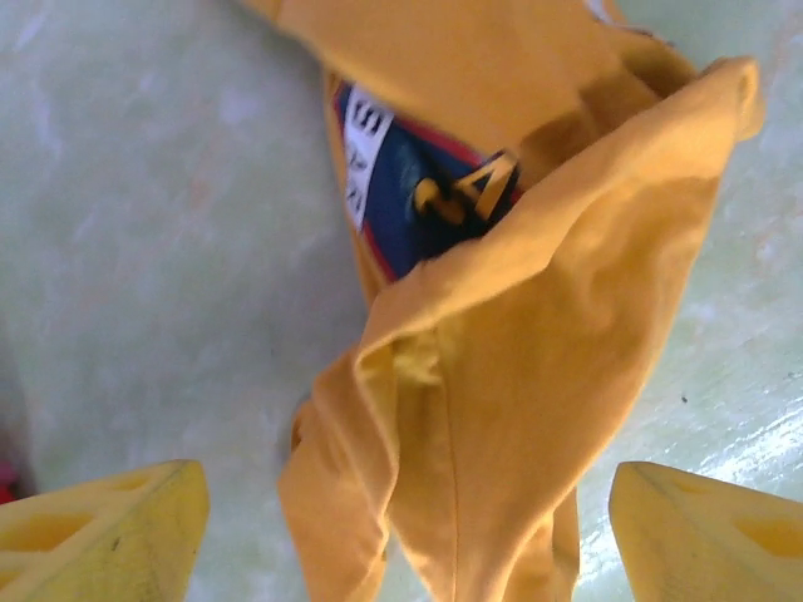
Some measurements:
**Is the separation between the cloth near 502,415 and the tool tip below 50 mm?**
No.

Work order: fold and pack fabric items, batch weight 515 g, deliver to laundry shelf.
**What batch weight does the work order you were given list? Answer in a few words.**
515 g

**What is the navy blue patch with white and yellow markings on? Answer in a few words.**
On the orange-yellow fabric

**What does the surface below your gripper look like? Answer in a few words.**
Pale, greenish-grey and mottled

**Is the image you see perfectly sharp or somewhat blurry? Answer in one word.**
Blurry

